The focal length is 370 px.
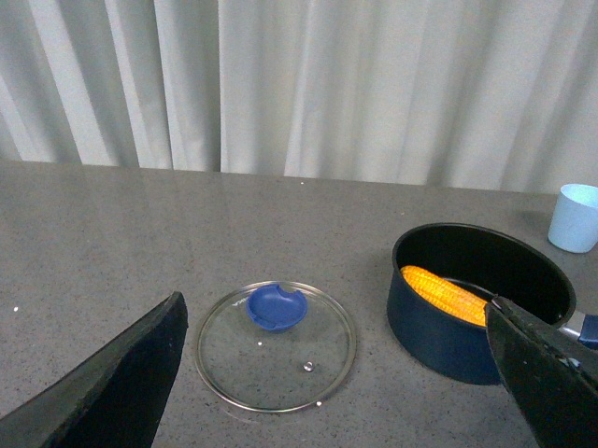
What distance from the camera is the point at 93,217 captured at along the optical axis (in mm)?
607

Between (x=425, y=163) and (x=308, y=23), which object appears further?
(x=425, y=163)

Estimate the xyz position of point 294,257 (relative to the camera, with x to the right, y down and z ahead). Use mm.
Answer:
(-5, 39, 525)

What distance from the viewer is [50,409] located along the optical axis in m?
0.061

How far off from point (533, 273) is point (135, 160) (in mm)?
734

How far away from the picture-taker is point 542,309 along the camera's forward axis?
1.253ft

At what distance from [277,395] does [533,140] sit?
25.69 inches

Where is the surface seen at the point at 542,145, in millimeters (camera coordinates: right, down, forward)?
(460, -159, 697)

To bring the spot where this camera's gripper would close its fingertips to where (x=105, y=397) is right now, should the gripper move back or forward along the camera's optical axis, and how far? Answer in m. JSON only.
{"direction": "back", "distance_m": 0.036}

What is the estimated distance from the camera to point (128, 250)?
531 mm

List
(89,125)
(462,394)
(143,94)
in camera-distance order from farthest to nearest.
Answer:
(89,125) > (143,94) > (462,394)

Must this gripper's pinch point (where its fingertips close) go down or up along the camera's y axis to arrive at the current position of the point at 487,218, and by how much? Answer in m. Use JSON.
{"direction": "up", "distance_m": 0.039}

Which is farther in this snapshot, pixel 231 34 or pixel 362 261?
pixel 231 34

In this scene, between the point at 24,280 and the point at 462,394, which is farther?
the point at 24,280

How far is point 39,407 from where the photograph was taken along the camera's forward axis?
0.202 ft

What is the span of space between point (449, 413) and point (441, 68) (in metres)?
0.525

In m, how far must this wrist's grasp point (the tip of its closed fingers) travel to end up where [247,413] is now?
0.269

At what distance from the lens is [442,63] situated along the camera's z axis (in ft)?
1.995

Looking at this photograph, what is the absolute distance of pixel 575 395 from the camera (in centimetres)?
7.1

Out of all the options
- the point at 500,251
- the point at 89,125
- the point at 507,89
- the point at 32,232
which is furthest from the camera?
the point at 89,125

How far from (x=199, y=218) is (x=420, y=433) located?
0.439 meters

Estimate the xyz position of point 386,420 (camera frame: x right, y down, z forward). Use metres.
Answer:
(0.077, 0.167, 0.324)

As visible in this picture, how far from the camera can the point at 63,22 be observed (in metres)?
0.616

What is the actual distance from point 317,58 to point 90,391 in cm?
63.8

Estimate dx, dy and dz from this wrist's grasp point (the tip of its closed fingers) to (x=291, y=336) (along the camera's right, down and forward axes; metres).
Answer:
(-0.017, 0.093, 0.298)

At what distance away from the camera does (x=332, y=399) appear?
340 mm

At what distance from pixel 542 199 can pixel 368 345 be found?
0.520 metres
